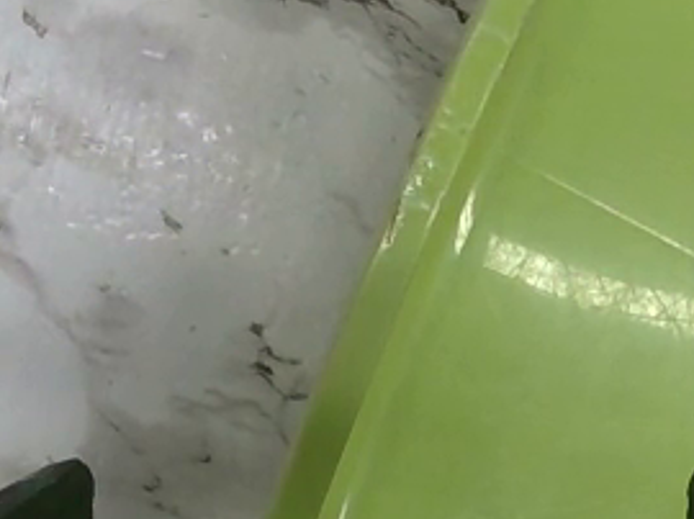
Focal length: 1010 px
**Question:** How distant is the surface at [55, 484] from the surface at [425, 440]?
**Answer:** 138 mm

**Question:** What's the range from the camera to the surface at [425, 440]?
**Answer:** 260 mm

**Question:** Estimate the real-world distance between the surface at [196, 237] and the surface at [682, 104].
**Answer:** 134 mm

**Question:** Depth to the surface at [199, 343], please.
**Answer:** 251 mm

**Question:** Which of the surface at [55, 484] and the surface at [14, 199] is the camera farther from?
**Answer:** The surface at [14, 199]

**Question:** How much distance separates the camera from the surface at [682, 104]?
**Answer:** 271 mm

